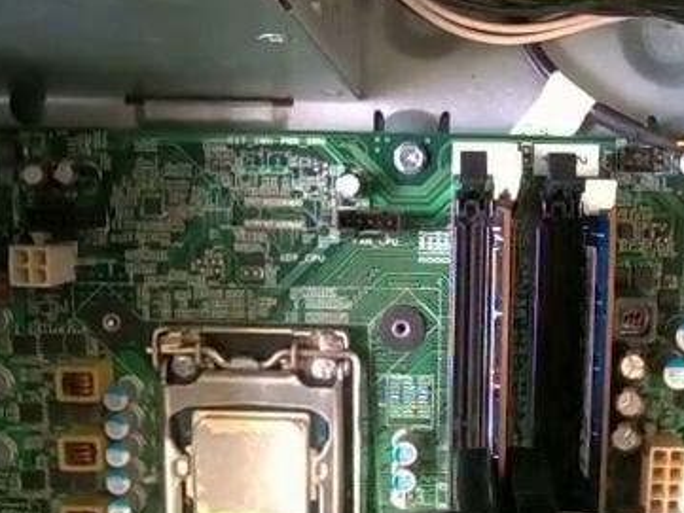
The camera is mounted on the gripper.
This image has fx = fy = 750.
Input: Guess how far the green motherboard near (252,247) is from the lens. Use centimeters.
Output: 19.6 cm
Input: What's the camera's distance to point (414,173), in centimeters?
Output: 18.9 cm
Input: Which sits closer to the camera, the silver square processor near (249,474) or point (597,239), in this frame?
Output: Point (597,239)
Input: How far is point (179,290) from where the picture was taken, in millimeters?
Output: 200 mm
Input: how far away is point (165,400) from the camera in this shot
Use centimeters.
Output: 19.8 cm
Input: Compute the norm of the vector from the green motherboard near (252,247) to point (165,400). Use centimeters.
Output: 4.5 cm
